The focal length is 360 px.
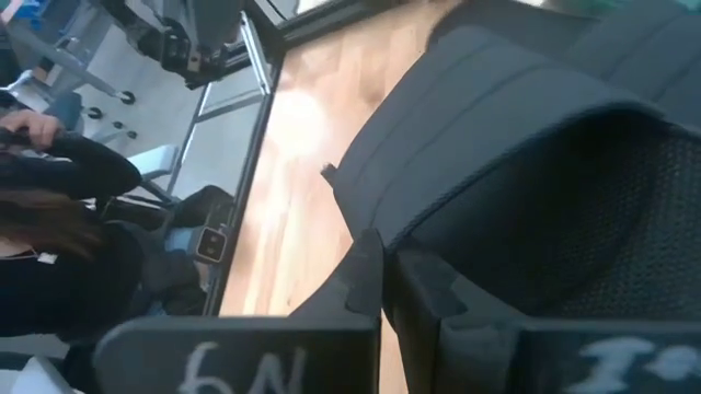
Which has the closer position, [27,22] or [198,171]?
[198,171]

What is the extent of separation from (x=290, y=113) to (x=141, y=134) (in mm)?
3147

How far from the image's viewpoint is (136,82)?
3.856 metres

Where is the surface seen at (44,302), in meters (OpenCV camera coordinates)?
(-0.659, 0.232, 0.758)

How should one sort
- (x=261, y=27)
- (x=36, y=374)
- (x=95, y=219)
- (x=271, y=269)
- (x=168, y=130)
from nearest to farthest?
(x=271, y=269)
(x=261, y=27)
(x=36, y=374)
(x=95, y=219)
(x=168, y=130)

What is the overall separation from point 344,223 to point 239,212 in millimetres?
205

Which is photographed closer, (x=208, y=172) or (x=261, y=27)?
(x=261, y=27)

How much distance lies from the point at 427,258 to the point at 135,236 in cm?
111.7

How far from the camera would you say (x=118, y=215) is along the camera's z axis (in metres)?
1.078

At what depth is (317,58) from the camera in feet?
2.169

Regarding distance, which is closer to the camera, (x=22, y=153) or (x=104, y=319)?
(x=22, y=153)

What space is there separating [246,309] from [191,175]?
2.190 metres

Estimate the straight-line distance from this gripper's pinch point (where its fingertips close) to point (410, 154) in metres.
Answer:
0.033

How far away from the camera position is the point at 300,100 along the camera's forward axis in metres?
0.631

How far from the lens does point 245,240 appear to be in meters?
0.541

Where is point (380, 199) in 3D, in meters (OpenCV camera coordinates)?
(0.010, 0.001, 0.111)

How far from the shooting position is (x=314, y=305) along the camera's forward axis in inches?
2.46

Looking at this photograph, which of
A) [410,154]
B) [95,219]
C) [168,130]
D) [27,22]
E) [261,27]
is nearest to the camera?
[410,154]

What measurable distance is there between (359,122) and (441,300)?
482mm

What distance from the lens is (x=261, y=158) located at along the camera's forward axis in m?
0.614

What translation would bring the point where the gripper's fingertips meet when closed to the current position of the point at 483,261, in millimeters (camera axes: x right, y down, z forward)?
(41, 7, 28)

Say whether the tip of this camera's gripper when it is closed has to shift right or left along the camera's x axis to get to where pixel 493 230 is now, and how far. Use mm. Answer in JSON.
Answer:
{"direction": "right", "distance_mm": 45}

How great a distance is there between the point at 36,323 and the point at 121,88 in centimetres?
407.8

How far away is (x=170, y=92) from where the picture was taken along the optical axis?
3253 mm

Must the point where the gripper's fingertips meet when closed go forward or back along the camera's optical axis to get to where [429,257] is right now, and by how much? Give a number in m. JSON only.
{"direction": "back", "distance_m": 0.024}

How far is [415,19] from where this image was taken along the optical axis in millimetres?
568

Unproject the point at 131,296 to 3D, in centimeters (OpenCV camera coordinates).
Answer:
(-56.8, 26.3, 91.9)
